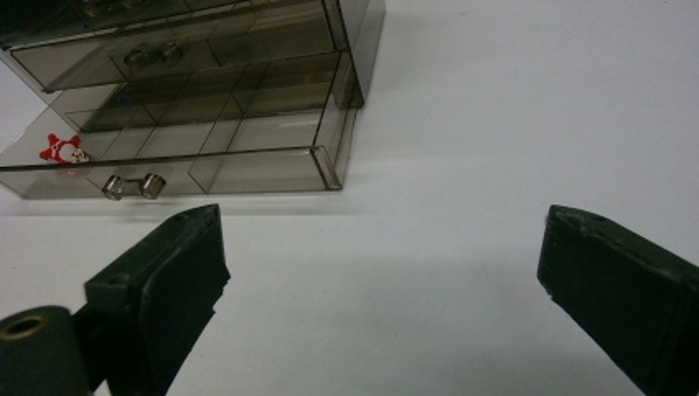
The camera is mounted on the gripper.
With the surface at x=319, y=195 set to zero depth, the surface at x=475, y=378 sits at -0.067 m.
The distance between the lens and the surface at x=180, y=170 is 0.182 m.
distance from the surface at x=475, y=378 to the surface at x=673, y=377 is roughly 0.061 m
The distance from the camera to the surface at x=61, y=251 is 0.196 m.
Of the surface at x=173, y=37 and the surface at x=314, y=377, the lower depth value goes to the surface at x=314, y=377.
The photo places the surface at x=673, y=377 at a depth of 0.061 m.
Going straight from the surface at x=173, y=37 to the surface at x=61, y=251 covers 0.134 m.
